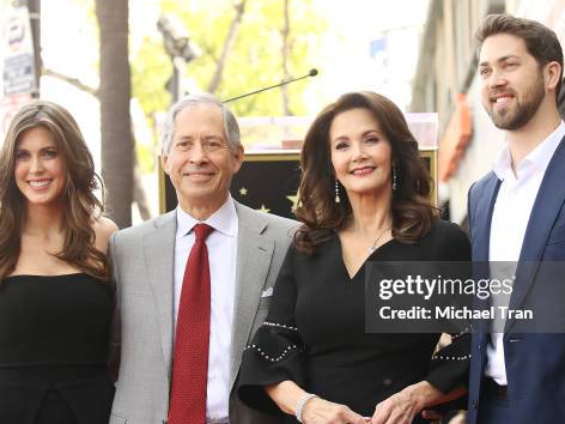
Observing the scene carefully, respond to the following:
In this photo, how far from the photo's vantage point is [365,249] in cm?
461

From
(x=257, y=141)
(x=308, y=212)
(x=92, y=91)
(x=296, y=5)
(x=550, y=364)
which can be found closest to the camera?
(x=550, y=364)

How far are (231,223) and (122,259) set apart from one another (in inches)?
20.3

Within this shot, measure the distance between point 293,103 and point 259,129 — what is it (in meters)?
20.1

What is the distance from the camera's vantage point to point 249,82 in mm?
25090

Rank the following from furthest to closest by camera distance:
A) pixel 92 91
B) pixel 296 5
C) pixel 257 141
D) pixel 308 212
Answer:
pixel 296 5
pixel 92 91
pixel 257 141
pixel 308 212

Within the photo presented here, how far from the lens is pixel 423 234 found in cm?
455

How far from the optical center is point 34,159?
16.6 ft

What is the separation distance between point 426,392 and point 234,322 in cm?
92

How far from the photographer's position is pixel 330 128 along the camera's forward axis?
15.6 feet

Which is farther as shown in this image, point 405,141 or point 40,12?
point 40,12

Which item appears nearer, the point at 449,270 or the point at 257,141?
the point at 449,270

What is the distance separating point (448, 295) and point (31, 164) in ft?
6.33

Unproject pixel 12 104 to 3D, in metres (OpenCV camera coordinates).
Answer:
(-2.30, -0.91, 9.70)

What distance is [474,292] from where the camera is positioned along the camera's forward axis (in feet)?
14.6

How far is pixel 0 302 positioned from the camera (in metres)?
4.92

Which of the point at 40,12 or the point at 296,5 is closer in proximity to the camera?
the point at 40,12

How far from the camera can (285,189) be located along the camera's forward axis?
659 cm

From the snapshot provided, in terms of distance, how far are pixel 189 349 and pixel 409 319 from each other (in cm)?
95

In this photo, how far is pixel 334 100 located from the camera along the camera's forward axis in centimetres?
477

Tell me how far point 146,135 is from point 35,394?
18503mm

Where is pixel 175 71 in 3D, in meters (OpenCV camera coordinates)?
(-1.52, -2.00, 16.14)

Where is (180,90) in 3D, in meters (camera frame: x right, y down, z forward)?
(-1.42, -1.68, 15.73)
